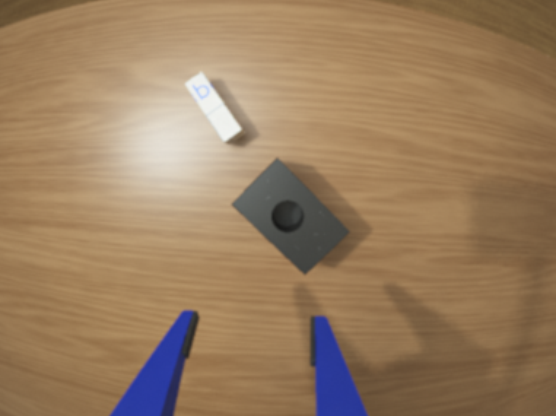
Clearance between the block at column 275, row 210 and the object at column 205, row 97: 3 centimeters
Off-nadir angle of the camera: 7 deg
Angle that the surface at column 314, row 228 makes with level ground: 0 deg
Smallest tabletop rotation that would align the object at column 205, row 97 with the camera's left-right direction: 55 deg
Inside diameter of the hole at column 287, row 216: 2 centimeters
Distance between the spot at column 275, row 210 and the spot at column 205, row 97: 9 centimeters
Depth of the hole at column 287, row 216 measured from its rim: 2 centimeters
